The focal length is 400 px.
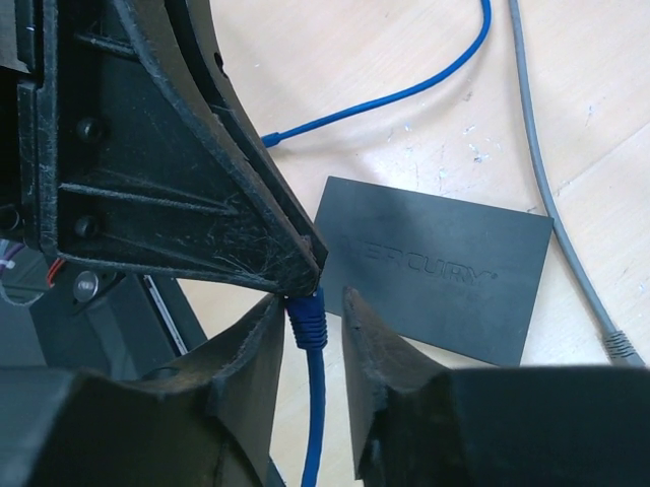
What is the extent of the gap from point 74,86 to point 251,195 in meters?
0.053

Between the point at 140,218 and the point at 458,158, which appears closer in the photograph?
the point at 140,218

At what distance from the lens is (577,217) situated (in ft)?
0.870

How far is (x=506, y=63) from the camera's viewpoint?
1.003 feet

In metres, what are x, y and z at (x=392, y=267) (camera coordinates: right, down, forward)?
(0.045, 0.014, 0.279)

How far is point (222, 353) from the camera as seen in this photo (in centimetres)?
8.7

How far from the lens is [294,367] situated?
12.06 inches

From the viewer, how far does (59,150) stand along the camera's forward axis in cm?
10.6

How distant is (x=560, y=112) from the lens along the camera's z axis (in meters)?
0.285

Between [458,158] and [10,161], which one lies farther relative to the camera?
[458,158]

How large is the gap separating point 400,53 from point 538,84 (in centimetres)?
11.3

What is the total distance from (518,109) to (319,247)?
231 millimetres

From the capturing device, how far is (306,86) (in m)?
0.362

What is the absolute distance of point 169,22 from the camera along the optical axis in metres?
0.108

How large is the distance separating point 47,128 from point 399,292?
0.218m

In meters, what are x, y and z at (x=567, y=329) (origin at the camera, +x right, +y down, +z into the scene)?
(0.153, 0.053, 0.253)

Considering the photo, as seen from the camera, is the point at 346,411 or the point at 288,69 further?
the point at 288,69
